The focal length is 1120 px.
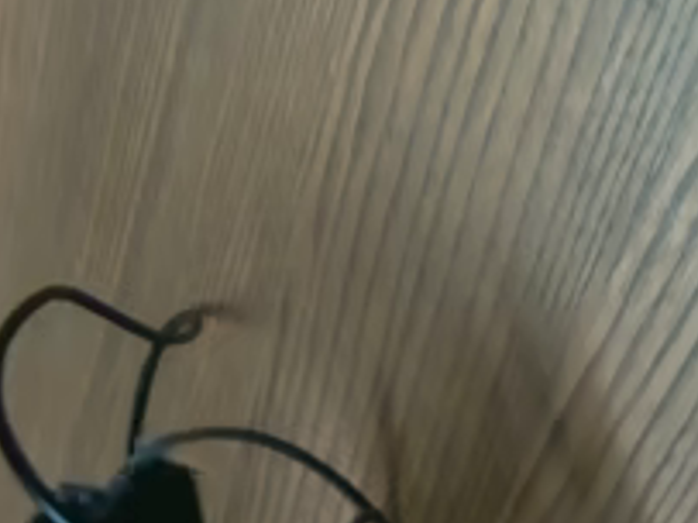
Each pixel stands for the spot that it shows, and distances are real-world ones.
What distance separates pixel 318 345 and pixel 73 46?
18.1 centimetres

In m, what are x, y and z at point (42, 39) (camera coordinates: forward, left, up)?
(0.525, 0.134, 0.100)

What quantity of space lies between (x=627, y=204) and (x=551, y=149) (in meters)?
0.03

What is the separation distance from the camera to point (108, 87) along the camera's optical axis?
0.50 metres

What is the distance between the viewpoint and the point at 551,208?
352mm

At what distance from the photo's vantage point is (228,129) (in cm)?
45.1

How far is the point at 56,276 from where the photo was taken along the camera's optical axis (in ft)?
1.82

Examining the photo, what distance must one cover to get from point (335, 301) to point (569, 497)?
0.12 meters

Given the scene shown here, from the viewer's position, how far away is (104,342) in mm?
537

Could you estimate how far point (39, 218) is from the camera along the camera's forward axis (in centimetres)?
55.5

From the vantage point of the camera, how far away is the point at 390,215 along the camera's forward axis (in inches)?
15.74

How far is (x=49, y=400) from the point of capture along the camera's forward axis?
58.0 cm

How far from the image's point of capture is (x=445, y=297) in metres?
0.39

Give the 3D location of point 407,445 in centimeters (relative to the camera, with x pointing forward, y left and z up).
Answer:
(41.6, -2.3, -6.8)

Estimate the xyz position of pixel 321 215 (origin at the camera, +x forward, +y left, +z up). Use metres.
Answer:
(0.425, 0.008, 0.017)
